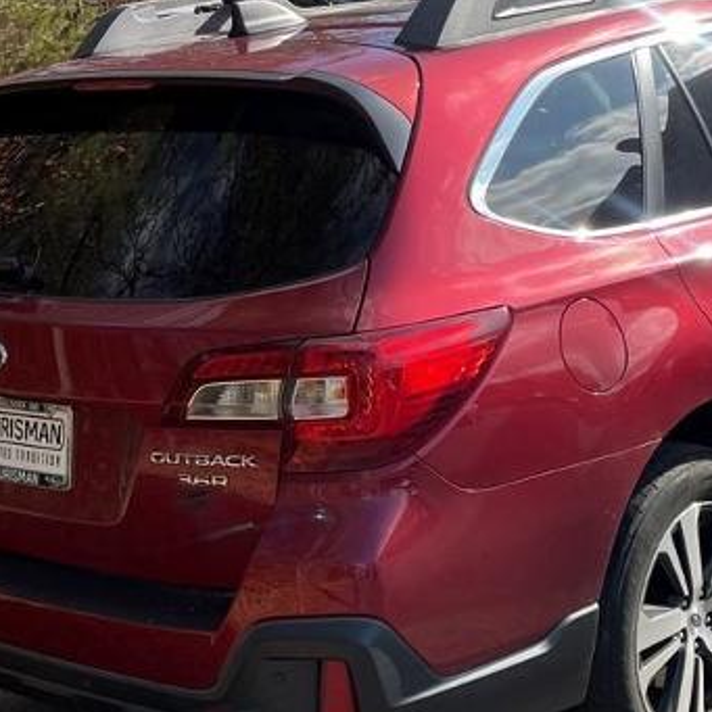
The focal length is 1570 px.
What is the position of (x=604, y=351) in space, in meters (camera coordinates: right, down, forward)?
(0.50, -0.01, 3.15)

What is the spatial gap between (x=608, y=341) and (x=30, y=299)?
116 cm

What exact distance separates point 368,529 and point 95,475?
1.93 feet

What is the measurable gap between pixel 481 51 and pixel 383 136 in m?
0.43

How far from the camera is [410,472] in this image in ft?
9.24

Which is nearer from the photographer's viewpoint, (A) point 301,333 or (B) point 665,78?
(A) point 301,333

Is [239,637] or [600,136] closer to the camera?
[239,637]

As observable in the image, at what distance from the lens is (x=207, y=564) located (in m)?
2.93

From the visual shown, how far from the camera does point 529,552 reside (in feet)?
9.81

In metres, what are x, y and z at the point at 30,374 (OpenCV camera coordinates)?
(-0.63, 0.04, 3.10)

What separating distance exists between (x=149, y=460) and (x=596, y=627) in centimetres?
96

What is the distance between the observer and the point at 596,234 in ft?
10.7

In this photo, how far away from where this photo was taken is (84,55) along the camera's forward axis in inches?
151

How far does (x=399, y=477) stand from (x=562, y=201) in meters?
0.78

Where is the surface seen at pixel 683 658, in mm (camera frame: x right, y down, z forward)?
(732, 677, 3452)

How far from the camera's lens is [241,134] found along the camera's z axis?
3.12 meters

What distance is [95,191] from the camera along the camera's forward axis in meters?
3.25

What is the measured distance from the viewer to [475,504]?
2892 millimetres

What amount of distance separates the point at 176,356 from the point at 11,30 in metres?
10.6

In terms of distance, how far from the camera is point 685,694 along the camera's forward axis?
345cm

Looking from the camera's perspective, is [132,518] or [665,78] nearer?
[132,518]
